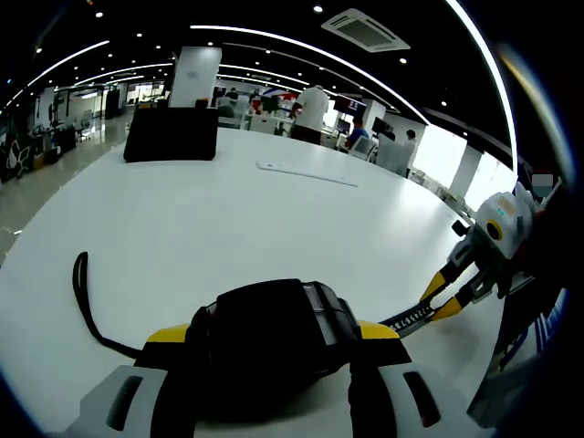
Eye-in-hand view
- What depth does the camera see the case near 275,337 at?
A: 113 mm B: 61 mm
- B
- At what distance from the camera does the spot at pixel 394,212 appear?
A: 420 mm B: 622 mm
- A
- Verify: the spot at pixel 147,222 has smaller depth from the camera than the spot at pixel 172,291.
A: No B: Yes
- A
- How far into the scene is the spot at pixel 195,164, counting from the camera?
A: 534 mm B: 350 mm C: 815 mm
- B
